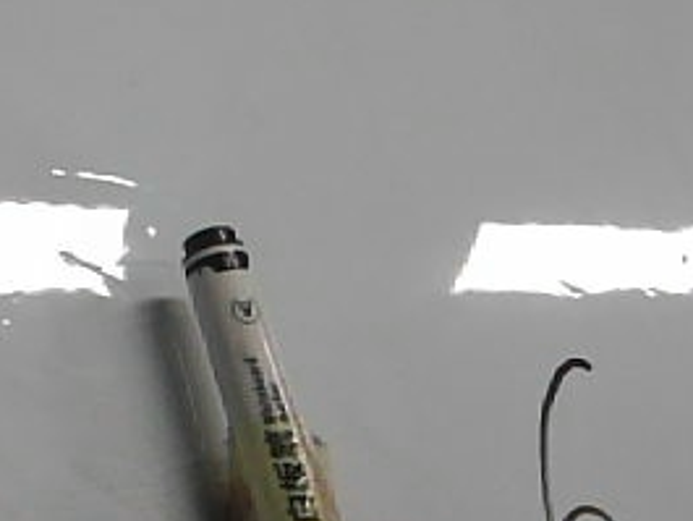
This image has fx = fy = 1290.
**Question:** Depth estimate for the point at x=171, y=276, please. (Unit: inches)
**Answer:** 12.1 inches

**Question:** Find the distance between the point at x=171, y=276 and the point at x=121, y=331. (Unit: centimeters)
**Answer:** 2.1 centimeters

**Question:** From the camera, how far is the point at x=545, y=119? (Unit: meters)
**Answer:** 0.412 meters

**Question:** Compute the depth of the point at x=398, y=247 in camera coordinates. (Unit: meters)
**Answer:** 0.352 meters

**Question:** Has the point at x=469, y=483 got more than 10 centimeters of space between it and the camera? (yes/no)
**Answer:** yes

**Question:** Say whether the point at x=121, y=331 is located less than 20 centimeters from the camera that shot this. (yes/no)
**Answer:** no

